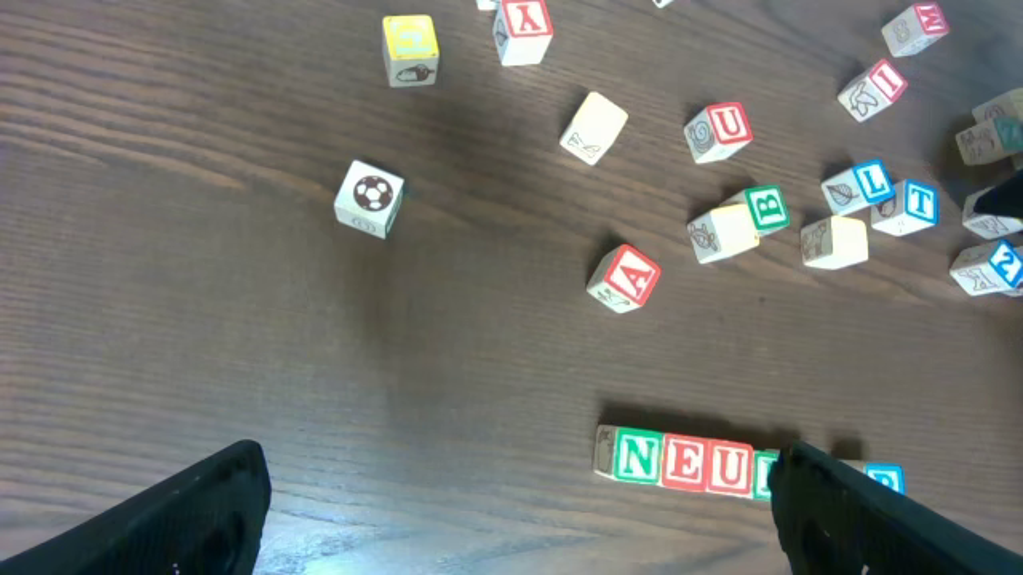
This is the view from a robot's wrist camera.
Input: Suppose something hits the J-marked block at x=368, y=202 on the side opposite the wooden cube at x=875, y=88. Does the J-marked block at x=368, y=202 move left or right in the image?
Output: right
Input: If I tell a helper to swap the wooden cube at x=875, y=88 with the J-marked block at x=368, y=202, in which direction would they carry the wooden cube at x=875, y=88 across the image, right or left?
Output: left
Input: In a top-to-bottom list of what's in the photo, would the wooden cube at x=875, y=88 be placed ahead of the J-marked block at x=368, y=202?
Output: yes
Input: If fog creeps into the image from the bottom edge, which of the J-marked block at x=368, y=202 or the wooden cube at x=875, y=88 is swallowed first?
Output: the J-marked block
